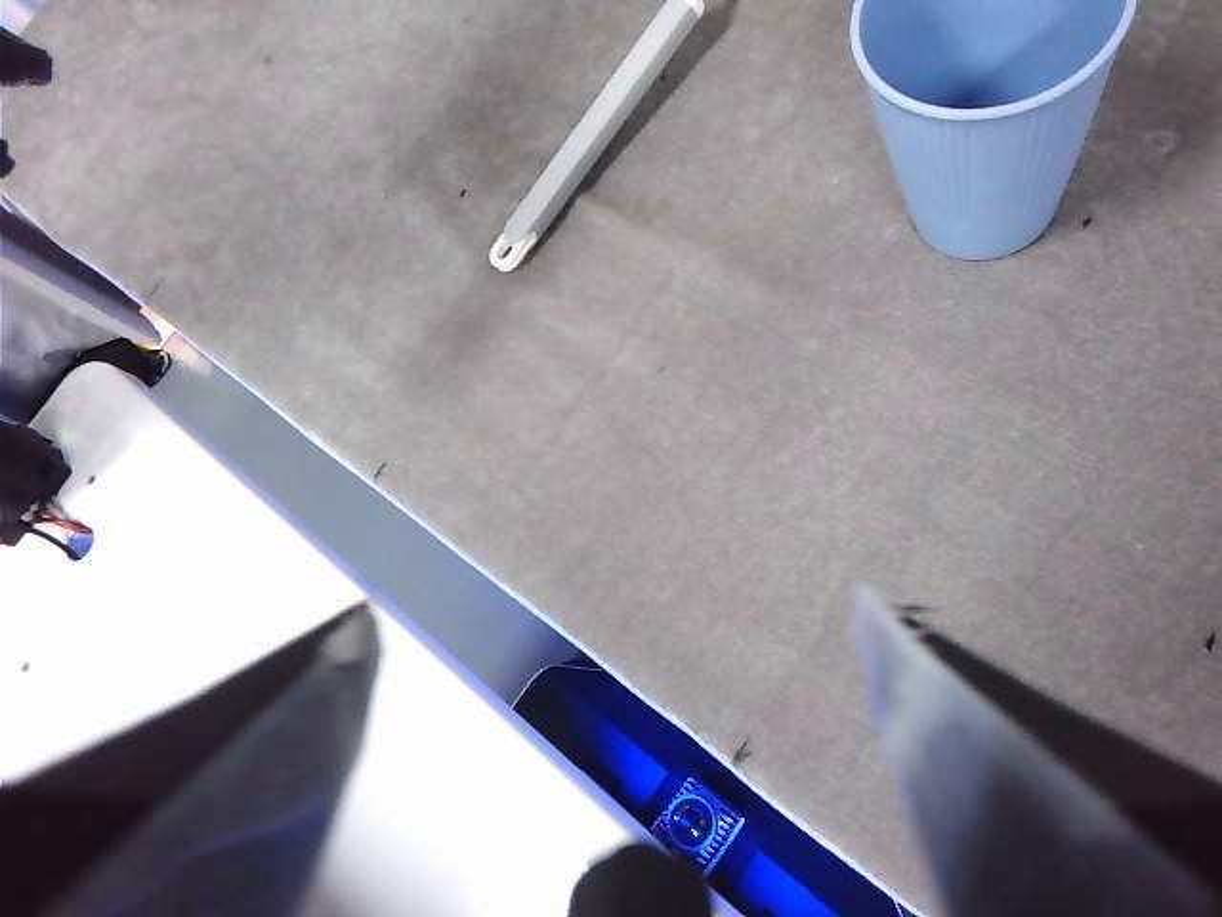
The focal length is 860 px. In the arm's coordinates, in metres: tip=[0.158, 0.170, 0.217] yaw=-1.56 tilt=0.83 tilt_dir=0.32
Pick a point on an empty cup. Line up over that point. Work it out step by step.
Empty cup: at (991, 119)
Spot straight below the gripper: (800, 746)
Gap right in the picture ≈ 0.083 m
Gap up in the picture ≈ 0.168 m
Picture right, in the arm's axes = (cos(yaw), sin(yaw)) = (cos(-1.56), sin(-1.56)) = (0.011, -1.000)
Picture up, in the arm's axes = (-sin(yaw), cos(yaw)) = (1.000, 0.011)
Move = gap right · picture right + gap up · picture up = 0.083 · (0.011, -1.000) + 0.168 · (1.000, 0.011) = (0.169, -0.081) m
Target = tip + move = (0.158, 0.170) + (0.169, -0.081) = (0.327, 0.089) m
Length of the move = √(0.169² + (-0.081)²) = 0.187 m
Lined up already (within 0.02 m)? 0.187 ≥ 0.02, so no
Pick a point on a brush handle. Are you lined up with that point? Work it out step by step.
Brush handle: at (594, 134)
Spot straight below the gripper: (800, 746)
Gap right in the picture ≈ -0.079 m
Gap up in the picture ≈ 0.290 m
Picture right, in the arm's axes = (cos(yaw), sin(yaw)) = (cos(-1.56), sin(-1.56)) = (0.011, -1.000)
Picture up, in the arm's axes = (-sin(yaw), cos(yaw)) = (1.000, 0.011)
Move = gap right · picture right + gap up · picture up = -0.079 · (0.011, -1.000) + 0.290 · (1.000, 0.011) = (0.289, 0.082) m
Target = tip + move = (0.158, 0.170) + (0.289, 0.082) = (0.447, 0.252) m
Length of the move = √(0.289² + 0.082²) = 0.300 m
Lined up (within 0.02 m)? 0.300 ≥ 0.02, so no
